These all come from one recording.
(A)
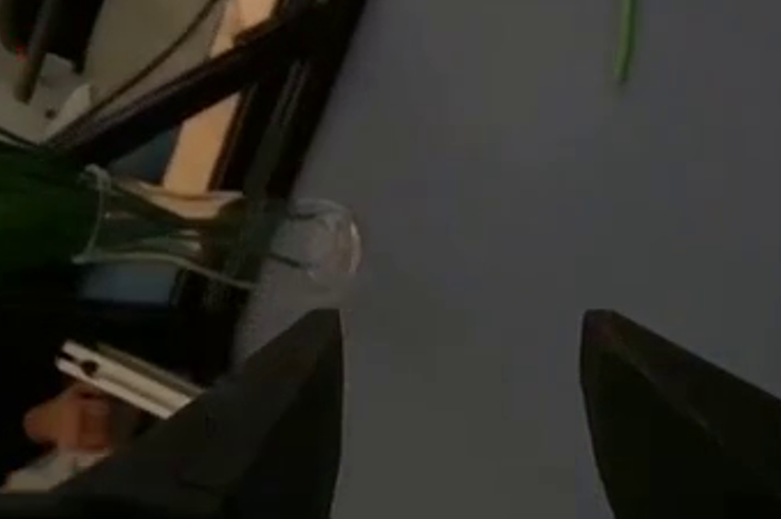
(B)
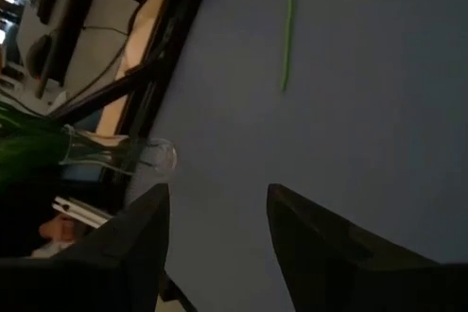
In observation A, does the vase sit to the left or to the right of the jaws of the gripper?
left
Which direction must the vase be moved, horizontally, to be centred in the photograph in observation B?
right
